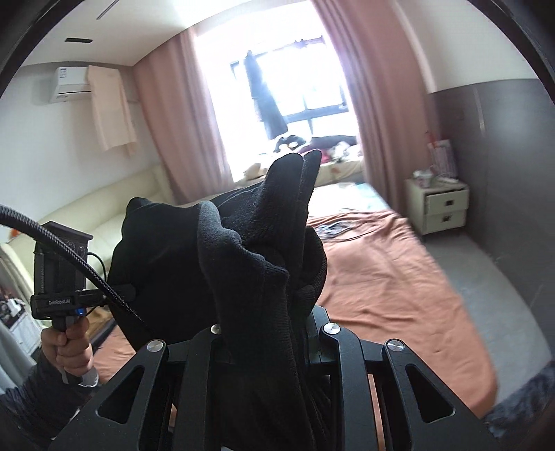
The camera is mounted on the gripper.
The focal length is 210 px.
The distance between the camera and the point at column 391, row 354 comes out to 0.07 metres.
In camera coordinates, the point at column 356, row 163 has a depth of 1.70 metres.
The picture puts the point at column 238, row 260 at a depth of 0.08 metres.
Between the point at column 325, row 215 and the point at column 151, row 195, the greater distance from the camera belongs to the point at column 151, row 195.
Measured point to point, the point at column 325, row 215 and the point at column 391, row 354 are 1.22 metres apart.
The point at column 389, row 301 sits 0.56 metres from the camera.
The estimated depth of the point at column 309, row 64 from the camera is 1.65 metres.
